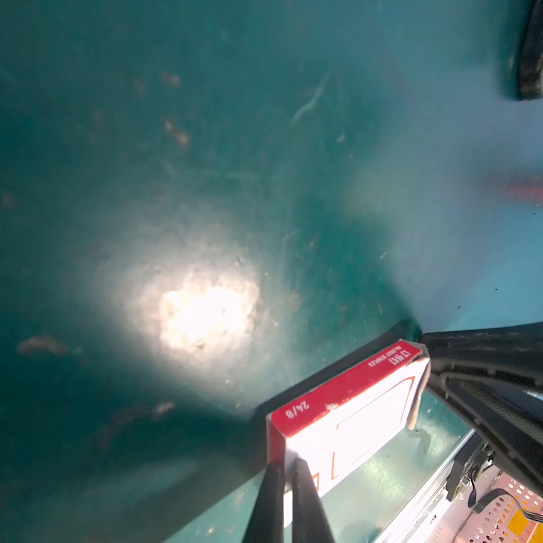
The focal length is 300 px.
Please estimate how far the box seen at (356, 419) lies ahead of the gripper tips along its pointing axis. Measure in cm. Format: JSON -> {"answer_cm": 1.5}
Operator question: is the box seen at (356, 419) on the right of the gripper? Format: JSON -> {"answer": true}
